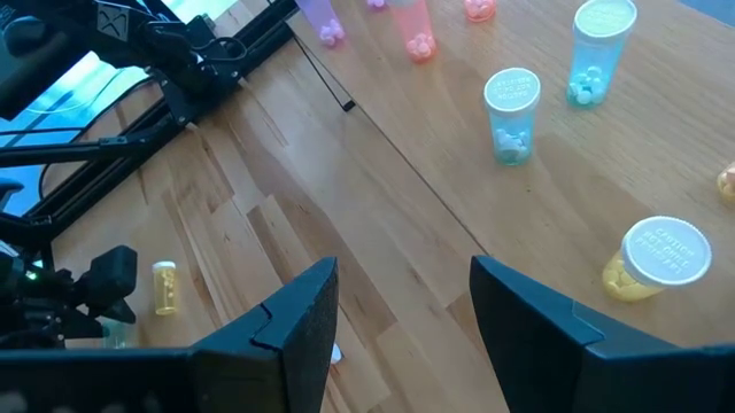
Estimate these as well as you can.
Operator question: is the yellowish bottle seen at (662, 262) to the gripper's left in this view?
no
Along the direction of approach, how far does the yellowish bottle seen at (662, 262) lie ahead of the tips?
Something like 2.4 centimeters.
